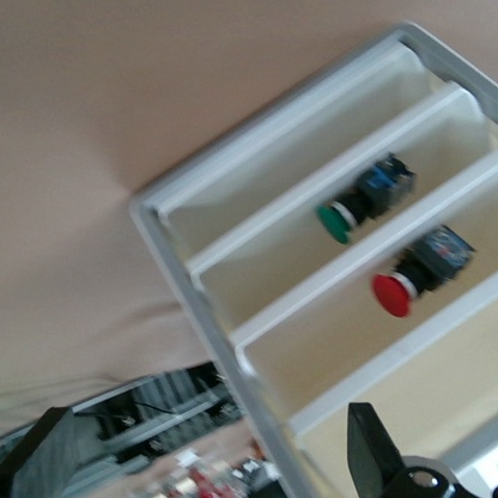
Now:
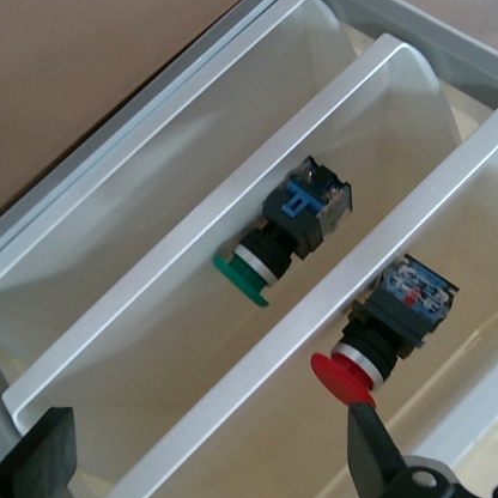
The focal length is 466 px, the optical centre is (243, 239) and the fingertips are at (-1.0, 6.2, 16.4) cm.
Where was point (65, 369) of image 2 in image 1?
[222, 256]
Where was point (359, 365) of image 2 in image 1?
[403, 285]
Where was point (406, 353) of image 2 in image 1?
[433, 287]
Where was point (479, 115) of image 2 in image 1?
out of view
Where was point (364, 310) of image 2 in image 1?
[411, 255]
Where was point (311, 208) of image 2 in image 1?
[386, 184]
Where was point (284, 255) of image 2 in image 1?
[364, 212]
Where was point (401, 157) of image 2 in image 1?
[452, 162]
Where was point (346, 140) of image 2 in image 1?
[416, 145]
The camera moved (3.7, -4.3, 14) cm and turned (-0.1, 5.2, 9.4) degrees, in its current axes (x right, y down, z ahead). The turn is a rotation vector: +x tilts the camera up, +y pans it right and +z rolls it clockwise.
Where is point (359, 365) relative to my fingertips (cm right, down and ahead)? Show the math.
Match in image 1: (403, 285)
Lens distortion: small
Corrected for the turn = (403, 285) rotated by (0.1, -5.2, -9.4) degrees = (362, 260)
Disparity in y = 260 - 365 = -105 px
Pixels from centre = 260 - 239 = 21 px
Depth = (focal length × move down - pixels from centre × move ahead) / disparity = (466 × (-4.3) - 21 × 14) / (-105) = (-2003.8 - 294) / (-105) = -2297.8 / (-105) = 21.9 cm
Right of the camera = (x - centre x) × depth / focal length = (359 - 243) × 21.9 / 466 = 5.5 cm
Down from the camera = (y - centre y) × depth / focal length = (365 - 239) × 21.9 / 466 = 5.9 cm
Offset = (right, down, depth) - fingertips = (5.5, 5.9, 21.9) - (-1.0, 6.2, 16.4) = (6.5, -0.3, 5.5) cm
Between the fingers? no
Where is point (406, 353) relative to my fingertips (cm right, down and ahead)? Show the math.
Match in image 1: (433, 287)
Lens distortion: small
Corrected for the turn = (433, 287) rotated by (0.1, -5.2, -9.4) degrees = (390, 257)
Disparity in y = 257 - 353 = -96 px
Pixels from centre = 257 - 239 = 18 px
Depth = (focal length × move down - pixels from centre × move ahead) / disparity = (466 × (-4.3) - 18 × 14) / (-96) = (-2003.8 - 252) / (-96) = -2255.8 / (-96) = 23.5 cm
Right of the camera = (x - centre x) × depth / focal length = (406 - 243) × 23.5 / 466 = 8.2 cm
Down from the camera = (y - centre y) × depth / focal length = (353 - 239) × 23.5 / 466 = 5.7 cm
Offset = (right, down, depth) - fingertips = (8.2, 5.7, 23.5) - (-1.0, 6.2, 16.4) = (9.2, -0.5, 7.1) cm
Between the fingers? no
